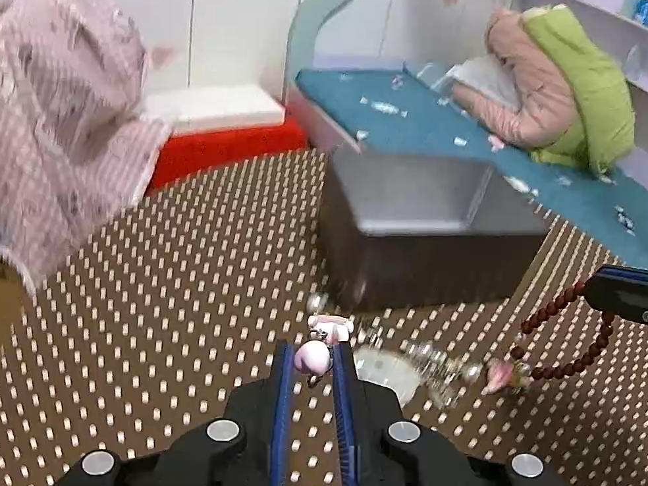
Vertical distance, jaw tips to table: 85 millimetres
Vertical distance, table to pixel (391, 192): 34 millimetres
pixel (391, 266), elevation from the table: 41 millimetres
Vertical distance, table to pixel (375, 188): 37 millimetres
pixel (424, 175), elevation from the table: 51 millimetres
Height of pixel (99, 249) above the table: 0 millimetres
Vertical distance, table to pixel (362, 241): 60 millimetres
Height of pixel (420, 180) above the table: 47 millimetres
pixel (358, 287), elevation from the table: 24 millimetres
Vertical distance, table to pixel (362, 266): 42 millimetres
